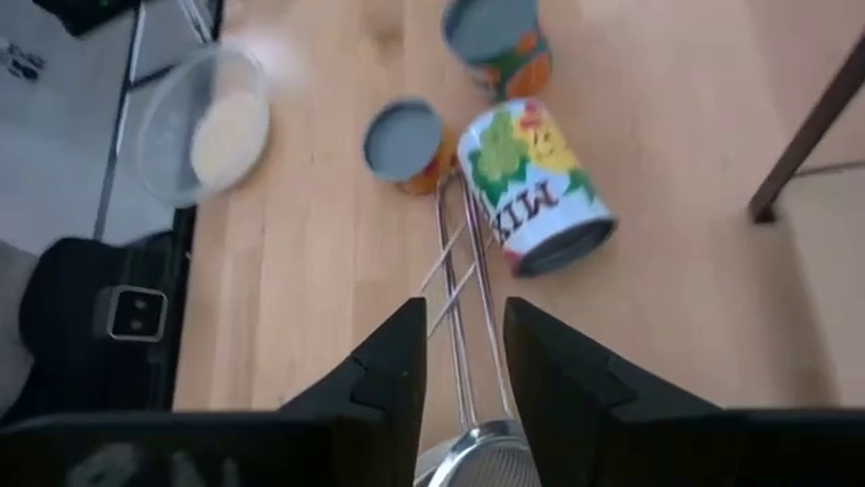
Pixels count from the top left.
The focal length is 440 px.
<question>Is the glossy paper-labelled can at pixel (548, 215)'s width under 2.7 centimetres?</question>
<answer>no</answer>
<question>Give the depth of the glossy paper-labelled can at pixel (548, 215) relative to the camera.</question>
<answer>~22 centimetres</answer>
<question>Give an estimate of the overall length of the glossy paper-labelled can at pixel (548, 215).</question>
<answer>~10 centimetres</answer>
